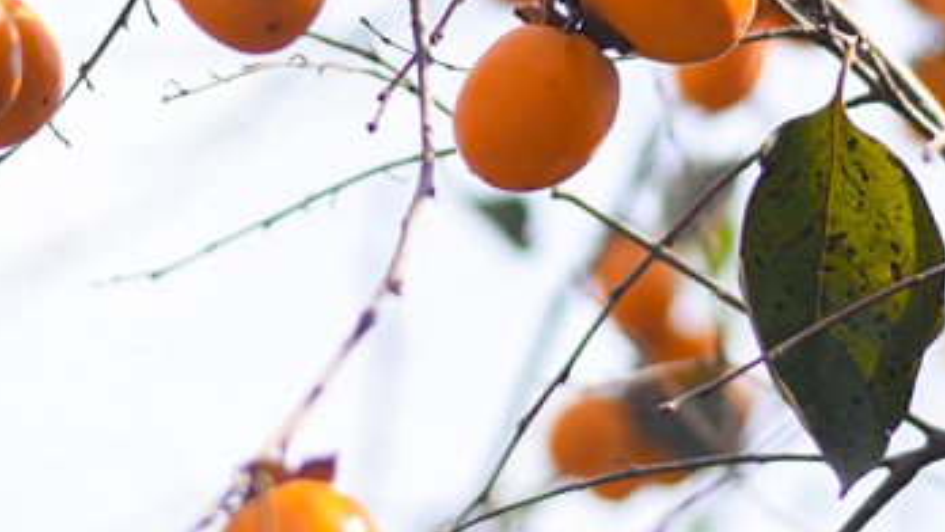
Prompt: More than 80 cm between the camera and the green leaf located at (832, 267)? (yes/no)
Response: No.

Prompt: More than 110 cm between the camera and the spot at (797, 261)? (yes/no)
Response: No.

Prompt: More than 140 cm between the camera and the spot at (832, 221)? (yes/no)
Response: No.

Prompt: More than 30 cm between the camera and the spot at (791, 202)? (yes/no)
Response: Yes.

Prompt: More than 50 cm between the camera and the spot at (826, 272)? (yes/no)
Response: Yes.

